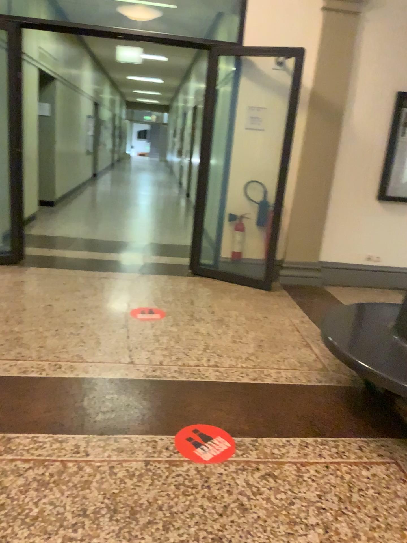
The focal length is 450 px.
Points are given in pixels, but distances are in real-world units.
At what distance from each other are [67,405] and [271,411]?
43.4 inches

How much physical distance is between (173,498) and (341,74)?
4266 mm

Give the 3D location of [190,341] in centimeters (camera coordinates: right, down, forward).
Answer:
(-9, 56, 331)

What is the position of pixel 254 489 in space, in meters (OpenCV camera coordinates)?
(0.22, 0.96, 1.93)

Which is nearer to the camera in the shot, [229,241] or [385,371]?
[385,371]

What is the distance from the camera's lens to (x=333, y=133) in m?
4.73

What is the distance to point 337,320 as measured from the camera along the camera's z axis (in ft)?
9.04

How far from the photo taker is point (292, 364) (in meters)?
3.09

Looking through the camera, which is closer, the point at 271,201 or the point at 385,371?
the point at 385,371

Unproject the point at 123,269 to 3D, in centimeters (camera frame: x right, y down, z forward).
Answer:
(-84, 4, 476)

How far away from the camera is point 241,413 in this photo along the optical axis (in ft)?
8.11

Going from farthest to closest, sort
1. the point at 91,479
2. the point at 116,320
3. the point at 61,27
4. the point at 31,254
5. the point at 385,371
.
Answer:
the point at 31,254 > the point at 61,27 > the point at 116,320 > the point at 385,371 > the point at 91,479

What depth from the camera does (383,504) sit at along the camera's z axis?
6.30 ft

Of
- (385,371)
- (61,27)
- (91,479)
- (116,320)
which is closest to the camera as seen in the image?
(91,479)

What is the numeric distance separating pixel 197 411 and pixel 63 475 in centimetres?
78

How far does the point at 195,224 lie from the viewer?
492 cm

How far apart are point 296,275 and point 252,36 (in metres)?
2.48

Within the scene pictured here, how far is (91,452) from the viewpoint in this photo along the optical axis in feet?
6.72

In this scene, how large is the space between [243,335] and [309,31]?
3.02 metres

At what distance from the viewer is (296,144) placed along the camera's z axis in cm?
470

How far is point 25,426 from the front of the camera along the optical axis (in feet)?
7.15

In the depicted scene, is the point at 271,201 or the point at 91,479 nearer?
the point at 91,479

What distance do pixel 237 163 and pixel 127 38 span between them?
64.2 inches
